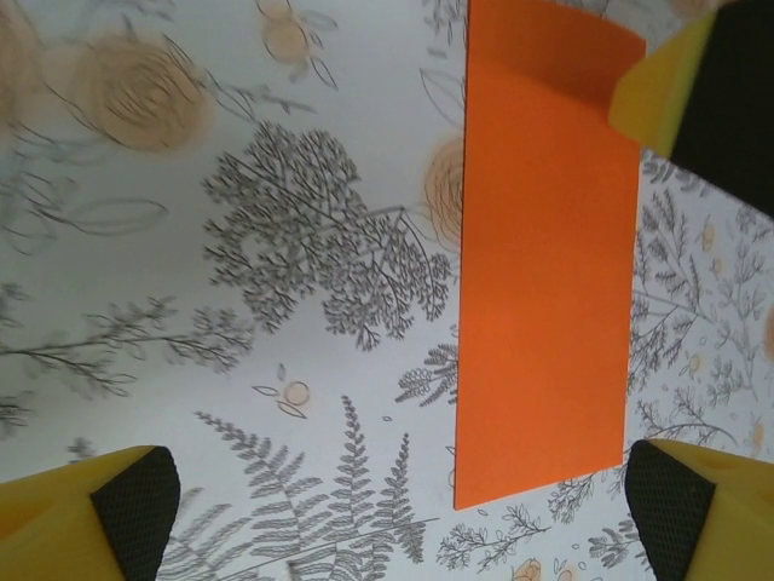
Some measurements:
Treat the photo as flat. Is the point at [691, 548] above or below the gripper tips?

below

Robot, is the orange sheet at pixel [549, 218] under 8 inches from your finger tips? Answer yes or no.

yes

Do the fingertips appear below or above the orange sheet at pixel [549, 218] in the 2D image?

below

